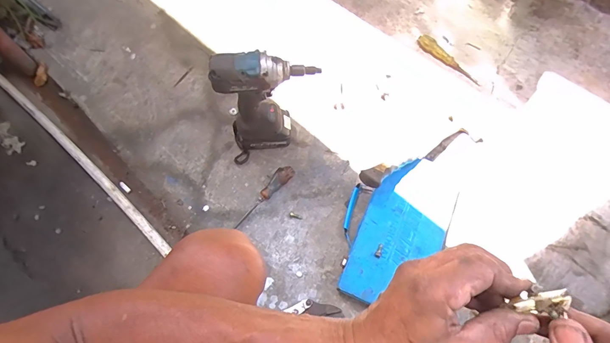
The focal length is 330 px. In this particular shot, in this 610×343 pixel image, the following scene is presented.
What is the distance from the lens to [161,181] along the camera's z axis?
27.33 inches

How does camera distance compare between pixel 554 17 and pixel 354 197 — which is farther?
pixel 554 17

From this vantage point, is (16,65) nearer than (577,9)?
Yes

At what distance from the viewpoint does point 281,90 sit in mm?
723

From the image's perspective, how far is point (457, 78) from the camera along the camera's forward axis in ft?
2.636

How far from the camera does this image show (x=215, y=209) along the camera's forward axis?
676mm

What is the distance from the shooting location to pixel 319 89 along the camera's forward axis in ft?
2.475

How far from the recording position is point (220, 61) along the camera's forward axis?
50.7 cm

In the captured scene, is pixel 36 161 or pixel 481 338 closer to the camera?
pixel 481 338

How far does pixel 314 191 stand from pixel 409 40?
0.472 m

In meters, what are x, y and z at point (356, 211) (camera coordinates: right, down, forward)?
(0.107, 0.082, 0.685)

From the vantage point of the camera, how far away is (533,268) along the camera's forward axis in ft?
2.118

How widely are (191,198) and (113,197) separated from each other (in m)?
0.148

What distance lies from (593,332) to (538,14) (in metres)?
0.951

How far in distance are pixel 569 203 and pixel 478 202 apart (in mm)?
198

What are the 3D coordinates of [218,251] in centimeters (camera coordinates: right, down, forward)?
(-8.8, 8.1, 33.9)

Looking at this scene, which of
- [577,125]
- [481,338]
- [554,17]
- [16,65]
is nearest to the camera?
[481,338]

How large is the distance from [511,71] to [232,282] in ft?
2.740

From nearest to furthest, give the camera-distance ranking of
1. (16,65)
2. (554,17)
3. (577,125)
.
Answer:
(16,65), (577,125), (554,17)

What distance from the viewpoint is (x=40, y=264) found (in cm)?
62.9

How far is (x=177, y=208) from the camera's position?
0.677 m

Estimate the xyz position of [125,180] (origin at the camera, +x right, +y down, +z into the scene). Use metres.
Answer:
(-0.369, 0.018, 0.684)

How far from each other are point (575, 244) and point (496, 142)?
0.248 metres
